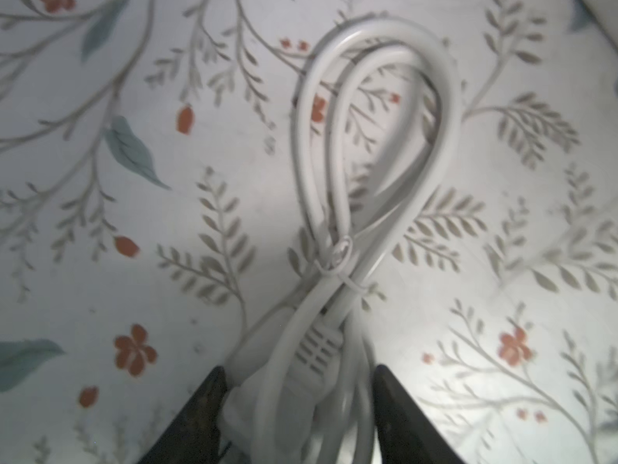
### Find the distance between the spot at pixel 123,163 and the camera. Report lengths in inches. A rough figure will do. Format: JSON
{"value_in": 4}

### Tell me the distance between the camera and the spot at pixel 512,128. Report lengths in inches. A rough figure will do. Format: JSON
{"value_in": 4}

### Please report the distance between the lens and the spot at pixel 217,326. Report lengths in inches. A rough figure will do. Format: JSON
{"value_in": 4}

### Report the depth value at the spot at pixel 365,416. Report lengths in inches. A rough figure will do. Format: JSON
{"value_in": 4}

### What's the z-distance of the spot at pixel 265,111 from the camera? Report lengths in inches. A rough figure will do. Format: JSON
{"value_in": 4}

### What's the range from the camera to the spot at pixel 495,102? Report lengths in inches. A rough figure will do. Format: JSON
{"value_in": 4}

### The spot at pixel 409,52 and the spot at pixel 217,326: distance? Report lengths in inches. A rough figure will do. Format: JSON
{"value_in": 5}

